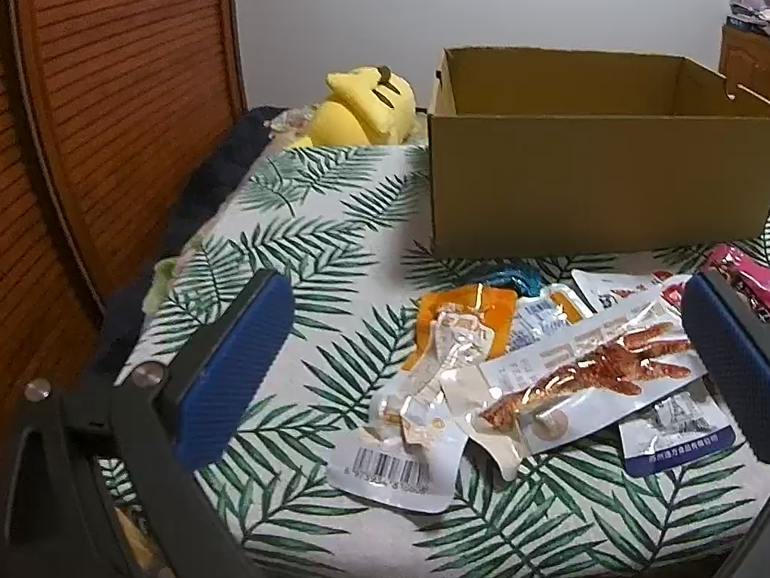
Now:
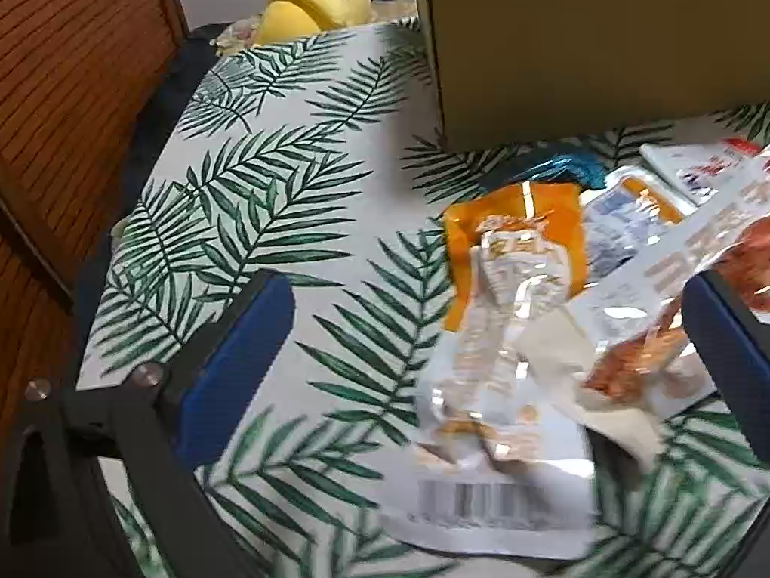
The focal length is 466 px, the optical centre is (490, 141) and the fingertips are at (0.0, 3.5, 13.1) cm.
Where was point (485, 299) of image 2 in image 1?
[431, 353]
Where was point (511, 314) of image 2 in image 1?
[442, 363]
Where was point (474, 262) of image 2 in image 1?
[431, 331]
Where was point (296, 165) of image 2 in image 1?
[324, 247]
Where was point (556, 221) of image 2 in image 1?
[494, 313]
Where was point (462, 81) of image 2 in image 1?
[449, 209]
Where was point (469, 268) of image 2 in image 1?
[428, 334]
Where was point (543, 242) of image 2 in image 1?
[479, 324]
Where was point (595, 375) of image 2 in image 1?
[487, 410]
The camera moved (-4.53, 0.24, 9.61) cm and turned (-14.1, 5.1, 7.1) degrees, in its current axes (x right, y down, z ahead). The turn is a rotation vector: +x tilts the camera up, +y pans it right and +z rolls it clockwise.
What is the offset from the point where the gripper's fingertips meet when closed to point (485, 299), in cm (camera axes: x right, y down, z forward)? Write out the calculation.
Same point in image 1: (431, 353)
Lens distortion: large, but it has little effect on this depth
Corrected for the turn = (431, 353) rotated by (14.1, -5.1, -7.1) degrees = (413, 236)
Disparity in x = 413 - 485 = -72 px
Pixels from centre = 413 - 490 = -77 px
Depth = (focal length * move right - pixels from centre * move ahead) / disparity = (466 * (-4.53) - (-77) * 9.61) / (-72) = (-2110.98 - (-739.97)) / (-72) = -1371.01 / (-72) = 19.0 cm
Right of the camera ≈ -0.2 cm
Down from the camera ≈ 6.7 cm
Offset = (right, down, depth) - fingertips = (-0.2, 6.7, 19.0) - (0.0, 3.5, 13.1) = (-0.2, 3.2, 5.9) cm
Is that point where the fingertips would close? no
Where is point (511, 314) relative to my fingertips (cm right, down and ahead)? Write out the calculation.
Same point in image 1: (442, 363)
Lens distortion: large, but it has little effect on this depth
Corrected for the turn = (442, 363) rotated by (14.1, -5.1, -7.1) degrees = (424, 243)
Disparity in x = 424 - 511 = -87 px
Pixels from centre = 424 - 490 = -66 px
Depth = (focal length * move right - pixels from centre * move ahead) / disparity = (466 * (-4.53) - (-66) * 9.61) / (-87) = (-2110.98 - (-634.26)) / (-87) = -1476.72 / (-87) = 17.0 cm
Right of the camera ≈ 0.8 cm
Down from the camera ≈ 6.6 cm
Offset = (right, down, depth) - fingertips = (0.8, 6.6, 17.0) - (0.0, 3.5, 13.1) = (0.8, 3.1, 3.9) cm
Is that point where the fingertips would close? no
